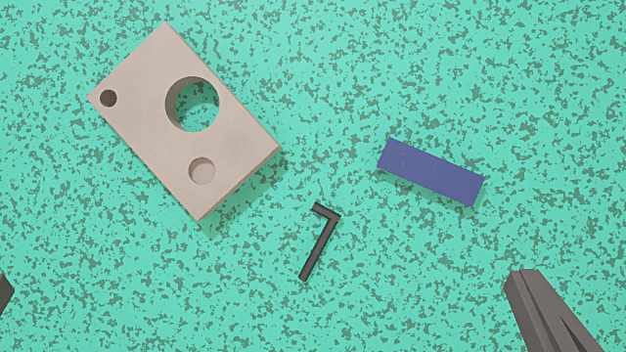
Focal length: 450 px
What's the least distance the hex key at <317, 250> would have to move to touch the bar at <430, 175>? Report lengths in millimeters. 40mm
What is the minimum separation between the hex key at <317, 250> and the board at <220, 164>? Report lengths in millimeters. 42mm
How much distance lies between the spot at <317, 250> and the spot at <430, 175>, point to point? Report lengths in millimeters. 90mm
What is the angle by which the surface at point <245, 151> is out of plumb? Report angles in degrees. 90°
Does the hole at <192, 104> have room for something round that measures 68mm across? No
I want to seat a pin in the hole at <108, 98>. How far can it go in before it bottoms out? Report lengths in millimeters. 12mm
